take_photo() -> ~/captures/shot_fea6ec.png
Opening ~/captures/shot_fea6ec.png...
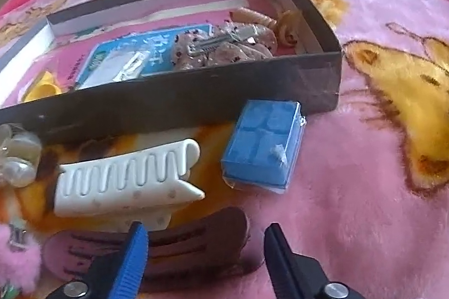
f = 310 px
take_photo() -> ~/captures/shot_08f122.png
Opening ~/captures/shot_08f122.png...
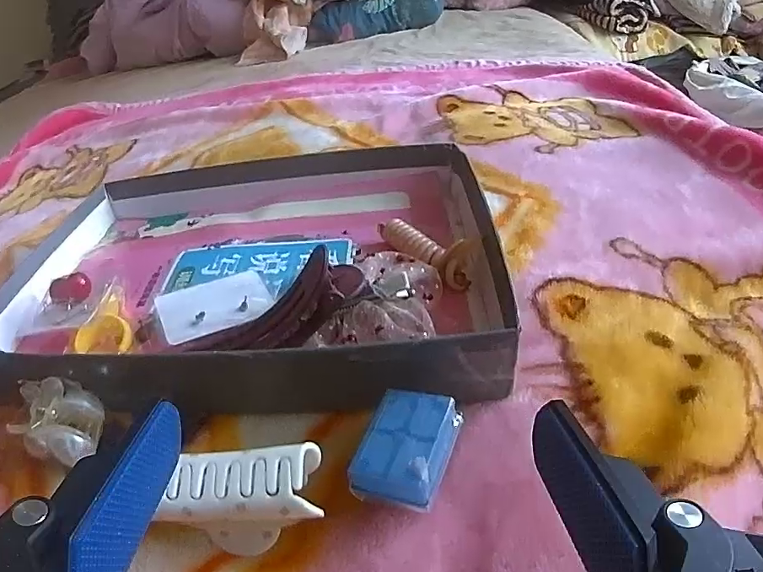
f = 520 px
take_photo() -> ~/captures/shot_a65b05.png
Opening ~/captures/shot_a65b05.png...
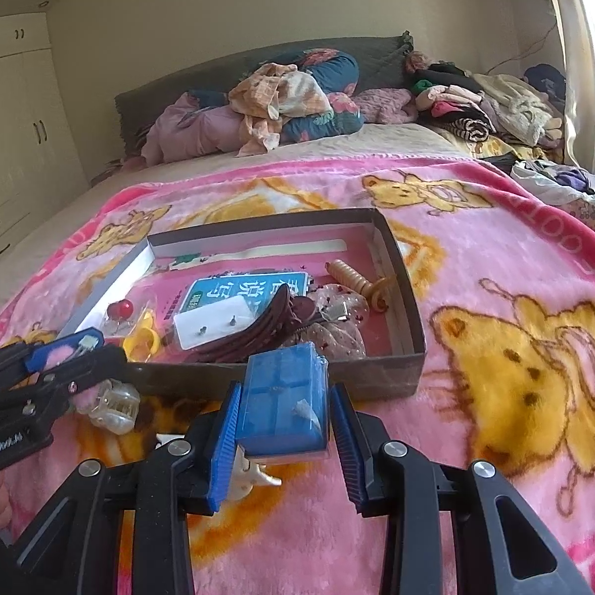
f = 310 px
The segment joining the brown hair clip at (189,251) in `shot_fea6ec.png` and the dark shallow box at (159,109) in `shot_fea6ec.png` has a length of eighty-five millimetres.
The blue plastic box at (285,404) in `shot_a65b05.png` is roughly thirty-two millimetres across.
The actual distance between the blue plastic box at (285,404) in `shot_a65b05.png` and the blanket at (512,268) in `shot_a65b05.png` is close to two hundred ninety-eight millimetres.
